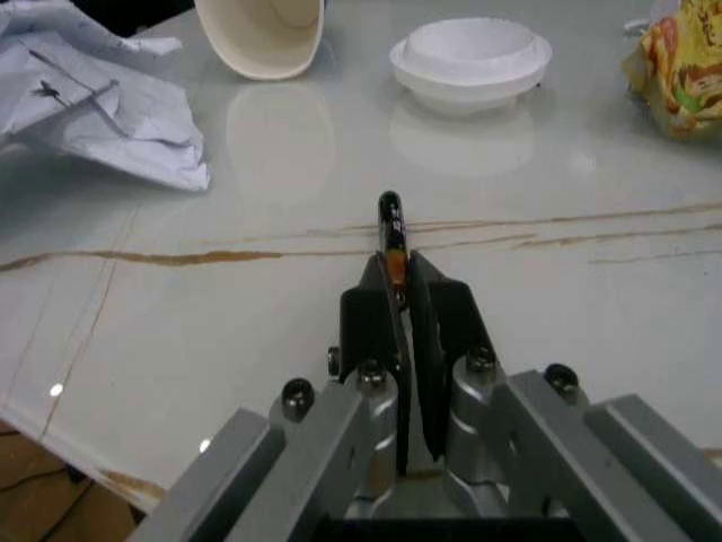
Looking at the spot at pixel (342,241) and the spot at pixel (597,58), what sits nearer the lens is the spot at pixel (342,241).
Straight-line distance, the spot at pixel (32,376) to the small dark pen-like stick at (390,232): 0.128 m.
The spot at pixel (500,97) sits 0.195 m from the camera.
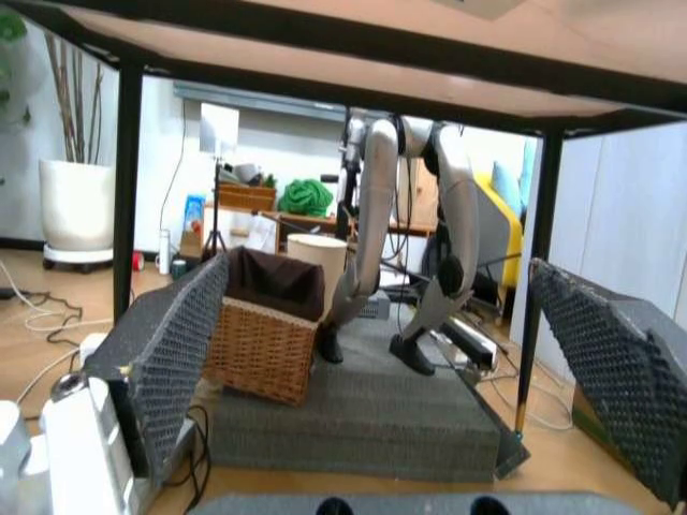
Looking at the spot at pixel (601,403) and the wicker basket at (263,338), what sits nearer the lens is the spot at pixel (601,403).
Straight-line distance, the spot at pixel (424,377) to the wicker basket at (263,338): 0.570 m.
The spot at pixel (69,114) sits 2.047 m from the camera.
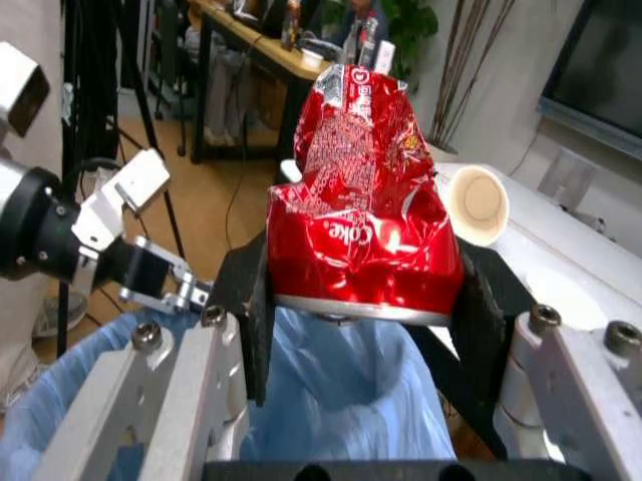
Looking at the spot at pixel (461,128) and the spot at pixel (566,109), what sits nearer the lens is the spot at pixel (566,109).
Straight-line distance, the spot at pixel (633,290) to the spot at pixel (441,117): 2.060 m.
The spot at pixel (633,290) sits 0.569 m from the camera.
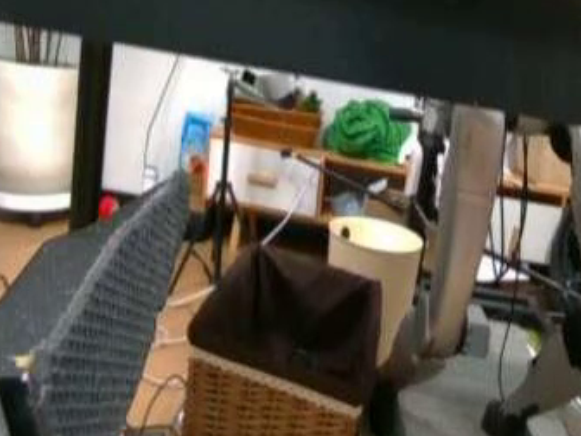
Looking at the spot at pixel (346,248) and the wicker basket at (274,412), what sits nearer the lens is the wicker basket at (274,412).
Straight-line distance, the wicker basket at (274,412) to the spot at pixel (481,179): 0.474 m.
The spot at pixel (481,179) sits 0.960 m from the camera.
